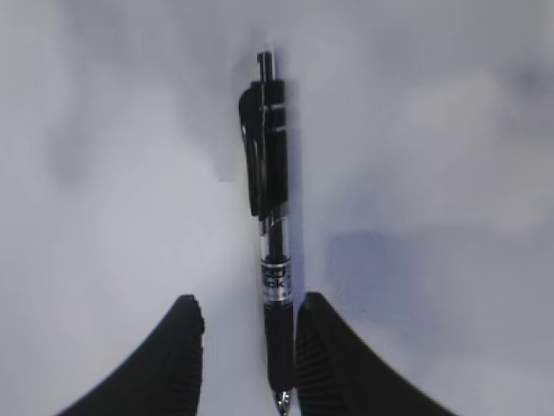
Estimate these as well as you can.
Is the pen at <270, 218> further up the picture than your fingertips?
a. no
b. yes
b

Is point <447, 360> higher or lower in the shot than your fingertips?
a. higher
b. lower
b

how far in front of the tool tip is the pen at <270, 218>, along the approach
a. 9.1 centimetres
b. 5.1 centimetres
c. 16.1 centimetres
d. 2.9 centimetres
b

